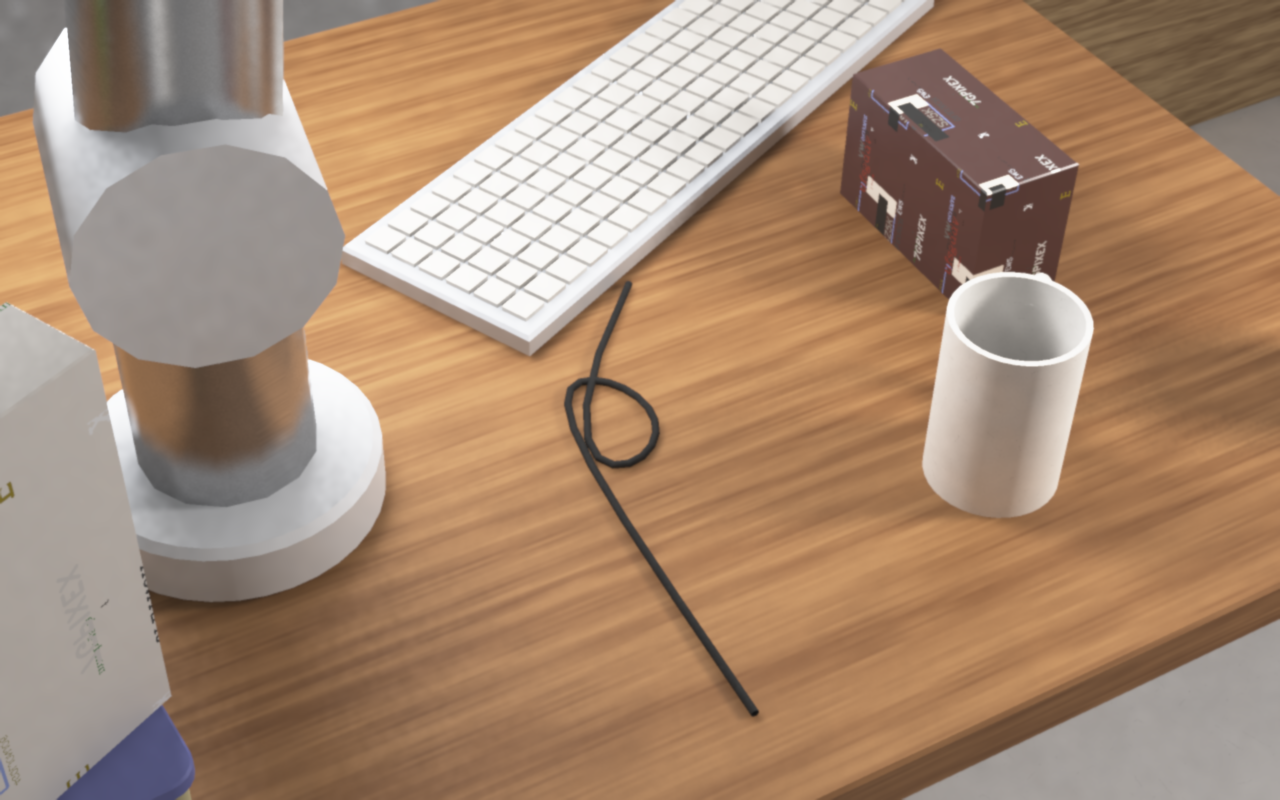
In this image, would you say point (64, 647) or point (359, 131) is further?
point (359, 131)

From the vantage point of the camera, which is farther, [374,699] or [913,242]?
[913,242]

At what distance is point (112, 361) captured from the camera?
1025 millimetres

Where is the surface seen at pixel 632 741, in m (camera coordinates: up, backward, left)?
(-0.147, -0.851, 0.003)

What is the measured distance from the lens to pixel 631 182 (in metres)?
1.126

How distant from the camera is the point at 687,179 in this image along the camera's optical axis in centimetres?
112.5

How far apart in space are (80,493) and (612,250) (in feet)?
1.577

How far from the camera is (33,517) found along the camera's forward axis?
2.063 ft

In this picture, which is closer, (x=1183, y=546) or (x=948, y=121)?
(x=1183, y=546)

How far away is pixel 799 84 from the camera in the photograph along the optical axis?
1199 millimetres

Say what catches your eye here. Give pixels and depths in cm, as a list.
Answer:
- mug [1003, 401]: 90.5 cm
- box [954, 173]: 103.1 cm

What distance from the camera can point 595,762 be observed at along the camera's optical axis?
2.763ft

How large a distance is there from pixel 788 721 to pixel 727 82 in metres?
0.476

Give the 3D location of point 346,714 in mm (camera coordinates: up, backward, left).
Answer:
(-137, -858, 128)

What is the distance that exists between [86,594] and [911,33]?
0.770 meters

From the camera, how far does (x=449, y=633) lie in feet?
2.932

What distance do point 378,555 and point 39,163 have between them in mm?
383

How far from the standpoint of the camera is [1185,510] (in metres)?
0.961
